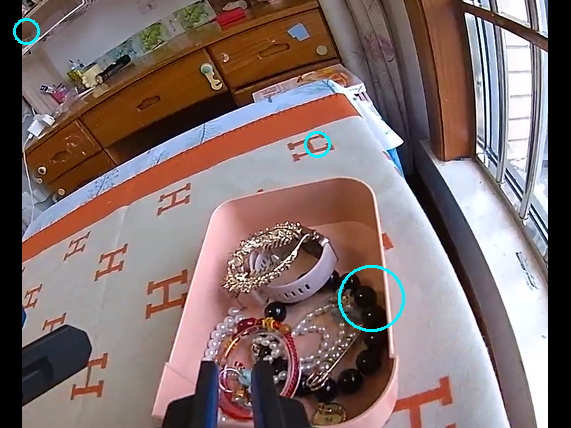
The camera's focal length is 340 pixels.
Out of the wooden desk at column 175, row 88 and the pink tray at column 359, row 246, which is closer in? the pink tray
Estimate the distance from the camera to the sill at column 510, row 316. 49.1 cm
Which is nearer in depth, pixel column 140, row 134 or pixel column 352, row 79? pixel column 352, row 79
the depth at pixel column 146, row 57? 115.2 cm
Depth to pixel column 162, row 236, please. 35.5 cm
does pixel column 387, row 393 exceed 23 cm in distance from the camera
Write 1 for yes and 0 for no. 0
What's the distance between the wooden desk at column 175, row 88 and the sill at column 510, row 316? 101.8 cm
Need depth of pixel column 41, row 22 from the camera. 105.4 cm
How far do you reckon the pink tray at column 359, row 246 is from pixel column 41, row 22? 163.1 cm
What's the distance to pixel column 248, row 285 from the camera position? 22.0 cm
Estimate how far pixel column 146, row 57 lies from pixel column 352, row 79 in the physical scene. 85.2 cm
